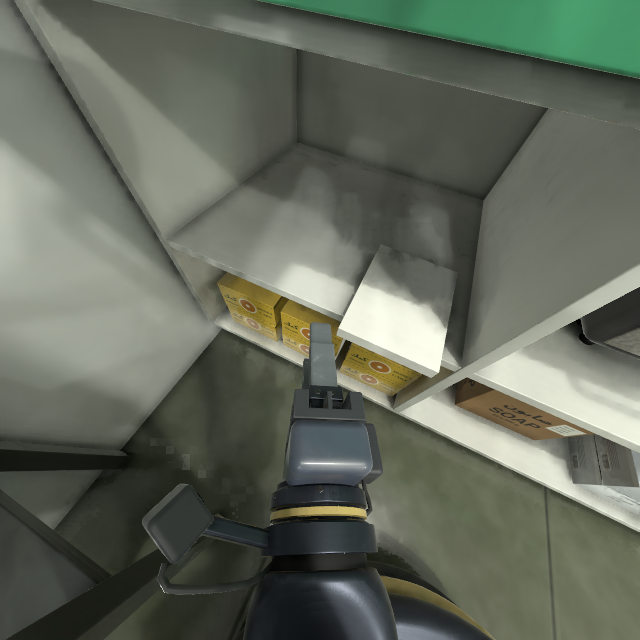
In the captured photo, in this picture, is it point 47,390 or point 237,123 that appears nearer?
point 47,390

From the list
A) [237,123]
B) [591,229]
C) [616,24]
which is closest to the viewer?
[616,24]

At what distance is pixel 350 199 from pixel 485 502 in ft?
2.719

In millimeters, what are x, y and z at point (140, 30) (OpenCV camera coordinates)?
(-221, -357, 286)

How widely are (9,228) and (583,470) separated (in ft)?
3.567

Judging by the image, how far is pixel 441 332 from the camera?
0.346 metres

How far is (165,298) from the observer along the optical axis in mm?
521

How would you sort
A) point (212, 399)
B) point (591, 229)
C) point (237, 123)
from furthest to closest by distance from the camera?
point (212, 399) > point (237, 123) > point (591, 229)

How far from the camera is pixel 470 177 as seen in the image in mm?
580

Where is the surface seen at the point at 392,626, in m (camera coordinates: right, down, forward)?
(0.035, 0.146, 0.110)

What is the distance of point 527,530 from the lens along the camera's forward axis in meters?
0.566

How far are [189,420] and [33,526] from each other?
1.309ft

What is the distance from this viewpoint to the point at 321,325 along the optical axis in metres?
0.227

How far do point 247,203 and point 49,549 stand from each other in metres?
0.572

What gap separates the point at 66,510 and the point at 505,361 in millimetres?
925

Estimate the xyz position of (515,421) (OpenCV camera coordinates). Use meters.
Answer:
(0.457, 0.237, 0.543)

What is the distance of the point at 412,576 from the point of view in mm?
436

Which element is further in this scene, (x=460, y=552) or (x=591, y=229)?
(x=460, y=552)

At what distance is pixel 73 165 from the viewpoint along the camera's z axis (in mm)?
301

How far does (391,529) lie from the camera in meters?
0.546

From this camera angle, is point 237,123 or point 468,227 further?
point 468,227

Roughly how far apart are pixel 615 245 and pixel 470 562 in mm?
707

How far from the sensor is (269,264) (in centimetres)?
42.0
